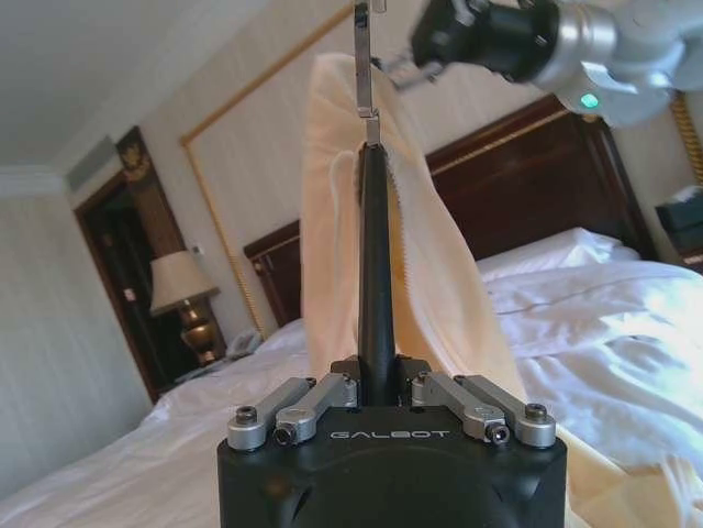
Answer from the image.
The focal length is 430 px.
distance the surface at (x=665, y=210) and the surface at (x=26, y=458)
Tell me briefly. Best guess: 3.85 m.
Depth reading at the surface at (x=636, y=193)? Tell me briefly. The camera is 1.61 m from the surface at (x=636, y=193).
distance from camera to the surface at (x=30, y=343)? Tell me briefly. The surface at (x=30, y=343) sits about 3.11 m away.
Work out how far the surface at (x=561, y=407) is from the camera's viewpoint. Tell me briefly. Close to 0.61 m.
